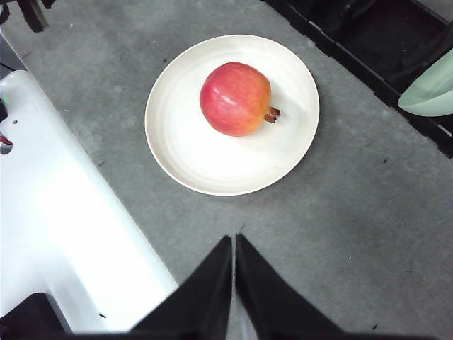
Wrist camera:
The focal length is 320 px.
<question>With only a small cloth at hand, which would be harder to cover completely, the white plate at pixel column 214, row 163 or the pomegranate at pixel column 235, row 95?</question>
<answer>The white plate.</answer>
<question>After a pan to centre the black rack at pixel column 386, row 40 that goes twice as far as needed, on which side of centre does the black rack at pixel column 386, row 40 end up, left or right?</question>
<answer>Left.</answer>
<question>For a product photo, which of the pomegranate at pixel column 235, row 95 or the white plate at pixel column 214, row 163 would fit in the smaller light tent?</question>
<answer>The pomegranate.</answer>
